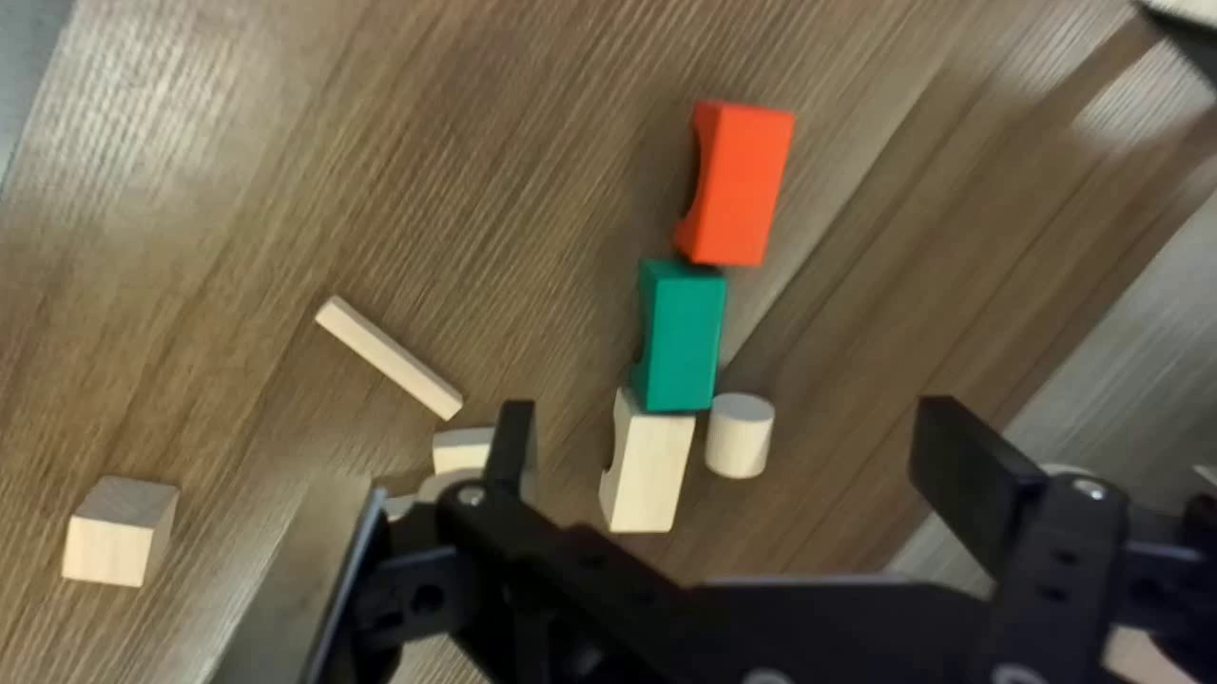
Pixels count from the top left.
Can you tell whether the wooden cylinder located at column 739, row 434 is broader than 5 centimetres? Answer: No
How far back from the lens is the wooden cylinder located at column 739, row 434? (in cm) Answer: 32.1
